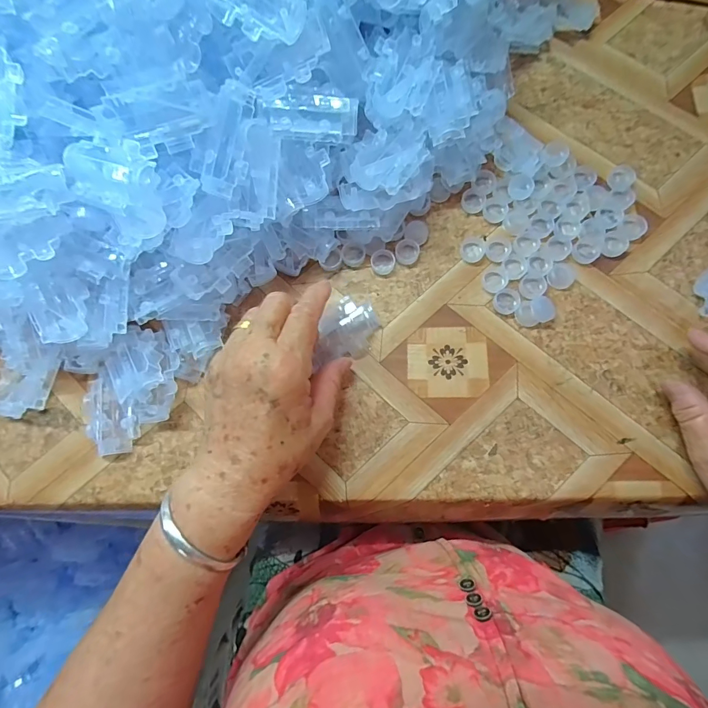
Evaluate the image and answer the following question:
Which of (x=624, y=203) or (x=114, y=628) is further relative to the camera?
(x=624, y=203)

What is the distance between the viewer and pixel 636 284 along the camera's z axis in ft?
1.043

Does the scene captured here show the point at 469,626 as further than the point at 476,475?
No

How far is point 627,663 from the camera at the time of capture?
0.222 m

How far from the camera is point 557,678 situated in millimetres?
211

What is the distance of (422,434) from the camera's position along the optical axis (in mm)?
296

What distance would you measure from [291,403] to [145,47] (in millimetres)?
236

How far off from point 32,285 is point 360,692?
337mm

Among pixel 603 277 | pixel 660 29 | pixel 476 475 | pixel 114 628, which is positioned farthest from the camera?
pixel 660 29

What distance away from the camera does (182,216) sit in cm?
25.9

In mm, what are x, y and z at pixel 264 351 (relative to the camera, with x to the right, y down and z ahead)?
(-53, -2, 231)

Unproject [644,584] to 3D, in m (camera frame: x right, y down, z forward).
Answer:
(0.745, 0.592, 0.988)

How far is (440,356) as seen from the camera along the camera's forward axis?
12.19 inches

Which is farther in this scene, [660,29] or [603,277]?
[660,29]

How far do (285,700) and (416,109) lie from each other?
382 mm

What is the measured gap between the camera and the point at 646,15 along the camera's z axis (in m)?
0.385

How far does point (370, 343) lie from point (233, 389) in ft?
0.401

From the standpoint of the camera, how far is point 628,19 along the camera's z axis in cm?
38.6

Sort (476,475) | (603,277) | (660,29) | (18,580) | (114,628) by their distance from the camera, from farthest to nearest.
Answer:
(18,580) → (660,29) → (603,277) → (476,475) → (114,628)

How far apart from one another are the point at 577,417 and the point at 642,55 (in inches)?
14.40

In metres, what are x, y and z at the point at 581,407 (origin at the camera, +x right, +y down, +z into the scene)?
(0.173, 0.041, 0.293)

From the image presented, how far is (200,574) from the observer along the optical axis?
227 mm

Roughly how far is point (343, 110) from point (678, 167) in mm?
306
